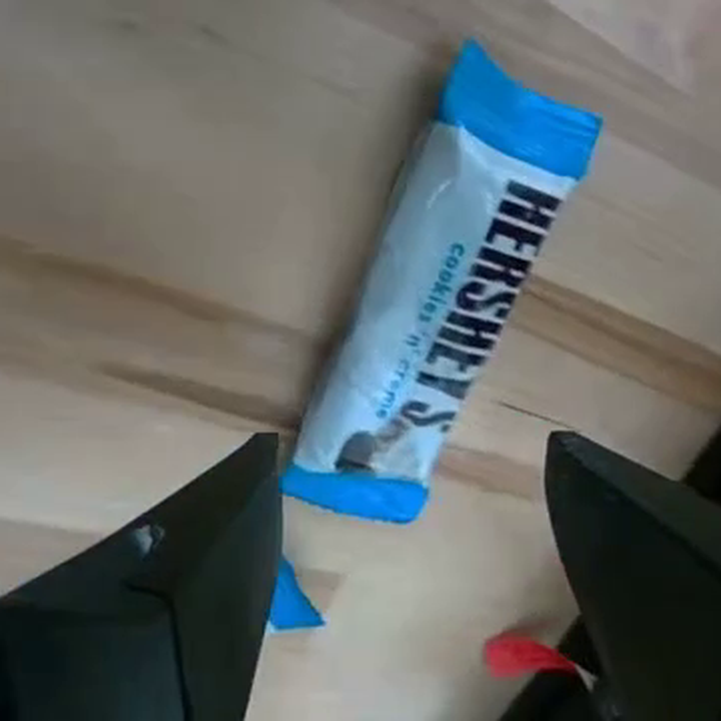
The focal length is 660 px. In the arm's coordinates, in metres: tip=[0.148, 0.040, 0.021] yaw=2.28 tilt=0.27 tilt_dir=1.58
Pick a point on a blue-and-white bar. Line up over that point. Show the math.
Blue-and-white bar: pixel (439, 371)
Where the gripper would land: (403, 392)
Offset right in the image ≈ 0.007 m
Offset up in the image ≈ 0.005 m
Image right, in the arm's axes = (cos(yaw), sin(yaw)) = (cos(2.28), sin(2.28)) = (-0.651, 0.759)
Image up, in the arm's axes = (-sin(yaw), cos(yaw)) = (-0.759, -0.651)
Move = offset right · image right + offset up · image up = 0.007 · (-0.651, 0.759) + 0.005 · (-0.759, -0.651) = (-0.008, 0.002) m
Target = tip + move = (0.148, 0.040) + (-0.008, 0.002) = (0.140, 0.042) m
Length of the move = √((-0.008)² + 0.002²) = 0.008 m
Lined up already (within 0.02 m)? 0.008 < 0.02, so yes
